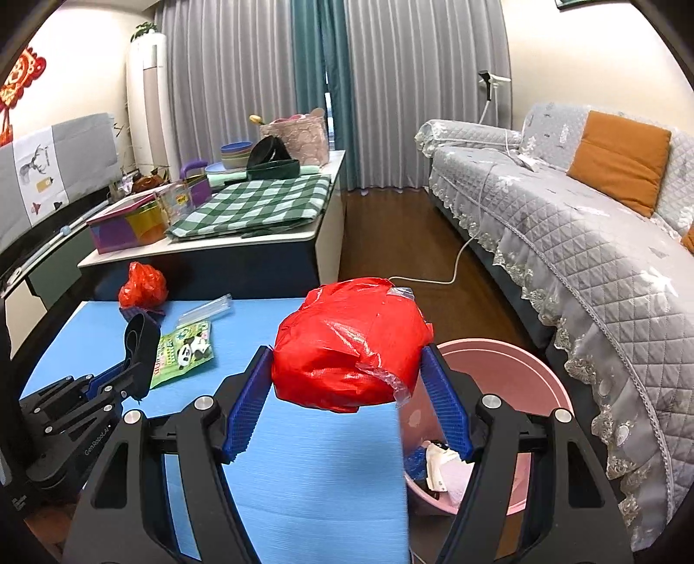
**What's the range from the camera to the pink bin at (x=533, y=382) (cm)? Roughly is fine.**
approx. 29 centimetres

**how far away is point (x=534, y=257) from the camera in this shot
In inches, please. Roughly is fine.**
approx. 22 inches

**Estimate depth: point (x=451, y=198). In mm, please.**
approx. 1181 millimetres

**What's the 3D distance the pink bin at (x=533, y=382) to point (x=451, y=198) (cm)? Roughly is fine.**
approx. 108 centimetres

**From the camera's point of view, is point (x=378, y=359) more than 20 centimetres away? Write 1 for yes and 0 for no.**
0

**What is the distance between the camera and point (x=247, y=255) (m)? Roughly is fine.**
approx. 0.36 metres

